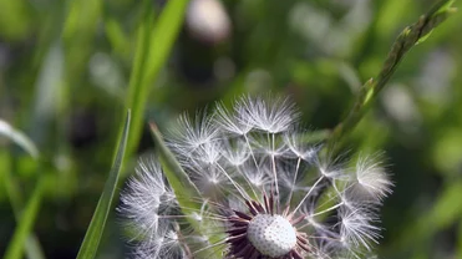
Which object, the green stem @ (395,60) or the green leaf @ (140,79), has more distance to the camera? the green leaf
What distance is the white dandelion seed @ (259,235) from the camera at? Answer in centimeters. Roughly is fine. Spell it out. nineteen centimetres
